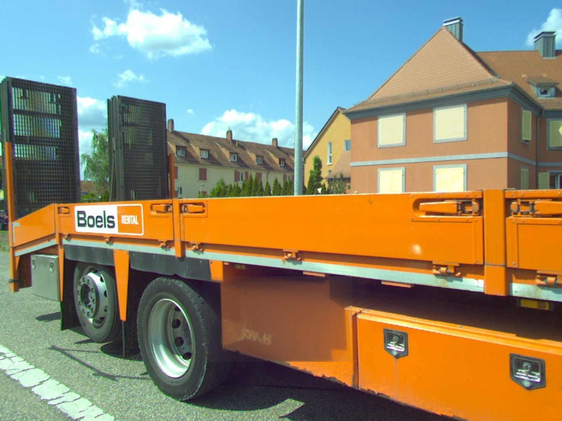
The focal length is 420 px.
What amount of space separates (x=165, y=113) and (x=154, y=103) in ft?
0.74

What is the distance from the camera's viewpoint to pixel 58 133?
603cm

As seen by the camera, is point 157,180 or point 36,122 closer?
point 36,122

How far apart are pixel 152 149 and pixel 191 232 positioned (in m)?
4.61

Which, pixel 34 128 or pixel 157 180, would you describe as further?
pixel 157 180

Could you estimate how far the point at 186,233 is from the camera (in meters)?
2.96

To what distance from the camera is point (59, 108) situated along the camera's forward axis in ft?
19.8

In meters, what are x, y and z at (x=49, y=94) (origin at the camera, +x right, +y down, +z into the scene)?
(-3.30, -1.61, 5.94)

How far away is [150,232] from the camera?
128 inches

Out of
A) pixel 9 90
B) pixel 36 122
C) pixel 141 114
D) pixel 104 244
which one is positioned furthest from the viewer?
pixel 141 114

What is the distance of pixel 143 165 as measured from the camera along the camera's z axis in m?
6.97

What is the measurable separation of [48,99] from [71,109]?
12.3 inches

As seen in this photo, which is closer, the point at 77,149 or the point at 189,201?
the point at 189,201

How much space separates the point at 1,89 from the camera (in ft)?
18.5

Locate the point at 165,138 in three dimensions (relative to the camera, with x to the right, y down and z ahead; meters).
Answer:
(-2.02, -1.21, 7.31)

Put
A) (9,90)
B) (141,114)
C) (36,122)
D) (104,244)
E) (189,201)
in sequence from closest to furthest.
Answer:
(189,201) < (104,244) < (9,90) < (36,122) < (141,114)

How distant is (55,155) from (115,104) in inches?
49.8

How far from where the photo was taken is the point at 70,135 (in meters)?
6.09

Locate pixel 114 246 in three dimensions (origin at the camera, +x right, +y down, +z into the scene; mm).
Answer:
(-1516, 314, 3823)

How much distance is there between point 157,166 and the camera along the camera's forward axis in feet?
23.5

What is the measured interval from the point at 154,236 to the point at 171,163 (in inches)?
168

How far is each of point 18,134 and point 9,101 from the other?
17.3 inches

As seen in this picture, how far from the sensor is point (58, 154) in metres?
5.96
